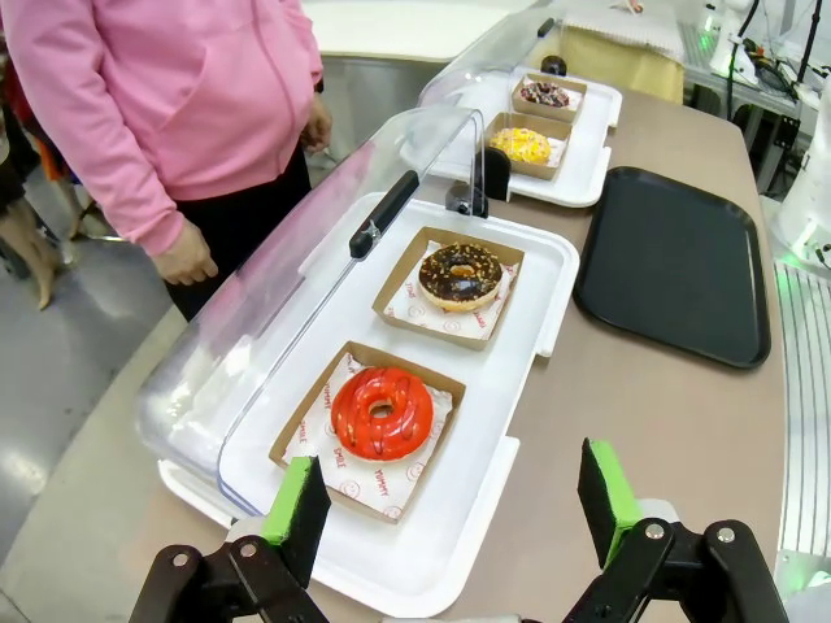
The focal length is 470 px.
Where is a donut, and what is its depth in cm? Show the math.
Pixel: (382, 409)
Endpoints: (331, 414), (433, 414)
Span in the image = 433 - 331 = 102 px
Actual span ≈ 9.1 cm
Distance from the camera = focal length * actual span / span in the image = 470 * 9.1 / 102 = 41.9 cm
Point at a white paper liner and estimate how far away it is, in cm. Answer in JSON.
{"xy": [382, 486], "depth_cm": 40.3}
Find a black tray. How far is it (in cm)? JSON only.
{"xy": [670, 266], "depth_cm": 56.2}
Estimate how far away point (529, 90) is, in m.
0.81
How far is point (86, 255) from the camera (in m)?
2.08
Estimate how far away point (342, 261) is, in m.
0.31
